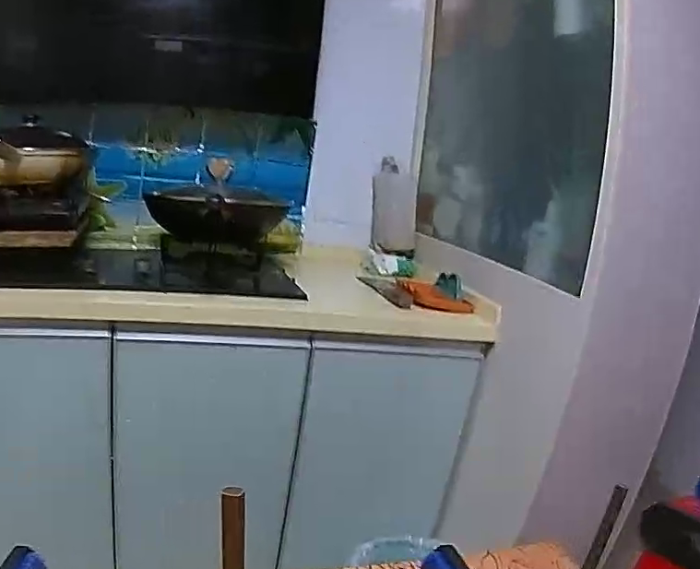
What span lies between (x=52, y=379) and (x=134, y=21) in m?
0.877

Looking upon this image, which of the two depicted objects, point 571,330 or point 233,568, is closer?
point 233,568

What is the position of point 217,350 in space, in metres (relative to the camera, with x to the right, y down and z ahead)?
(-0.240, 0.119, 1.009)

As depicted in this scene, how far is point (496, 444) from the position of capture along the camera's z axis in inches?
44.16

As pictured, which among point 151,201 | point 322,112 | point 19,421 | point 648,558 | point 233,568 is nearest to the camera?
point 233,568

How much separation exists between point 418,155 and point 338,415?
85.2 centimetres

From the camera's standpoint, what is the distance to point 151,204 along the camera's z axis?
1.150 m

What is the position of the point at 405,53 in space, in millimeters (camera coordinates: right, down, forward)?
(184, -674, 1565)

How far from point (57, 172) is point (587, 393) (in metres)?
1.097

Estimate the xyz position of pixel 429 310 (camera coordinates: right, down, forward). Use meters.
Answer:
(0.168, 0.050, 1.202)

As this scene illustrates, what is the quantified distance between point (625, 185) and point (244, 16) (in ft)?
3.114

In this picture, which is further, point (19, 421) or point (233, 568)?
point (19, 421)

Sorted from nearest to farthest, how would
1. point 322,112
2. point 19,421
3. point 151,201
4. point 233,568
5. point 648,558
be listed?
point 233,568, point 648,558, point 19,421, point 151,201, point 322,112

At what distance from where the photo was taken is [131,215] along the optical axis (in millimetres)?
1432

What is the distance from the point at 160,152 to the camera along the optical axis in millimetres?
1420

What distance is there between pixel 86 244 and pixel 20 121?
0.403 meters

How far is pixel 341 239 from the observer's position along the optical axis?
1.635m

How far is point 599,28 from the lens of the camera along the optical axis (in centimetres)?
89.9

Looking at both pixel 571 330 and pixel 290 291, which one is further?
pixel 290 291

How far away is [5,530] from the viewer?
0.950 metres

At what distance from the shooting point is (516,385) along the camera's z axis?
3.565ft

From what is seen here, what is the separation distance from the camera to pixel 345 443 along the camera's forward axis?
3.730ft

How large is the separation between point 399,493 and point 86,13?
1.353 m
